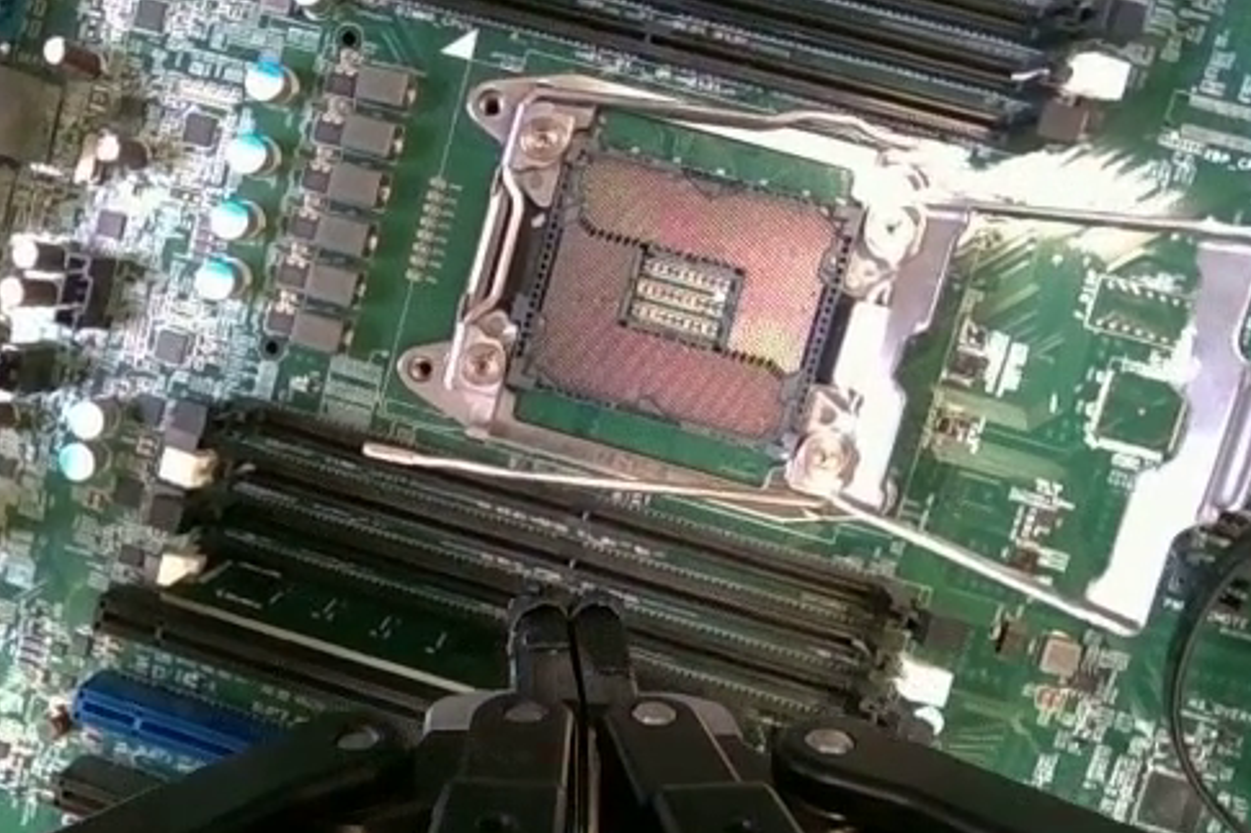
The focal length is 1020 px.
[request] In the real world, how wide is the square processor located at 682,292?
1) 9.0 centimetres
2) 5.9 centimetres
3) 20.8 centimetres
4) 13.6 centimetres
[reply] 2) 5.9 centimetres
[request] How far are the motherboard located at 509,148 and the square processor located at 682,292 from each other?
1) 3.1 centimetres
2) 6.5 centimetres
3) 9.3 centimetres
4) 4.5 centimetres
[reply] 4) 4.5 centimetres
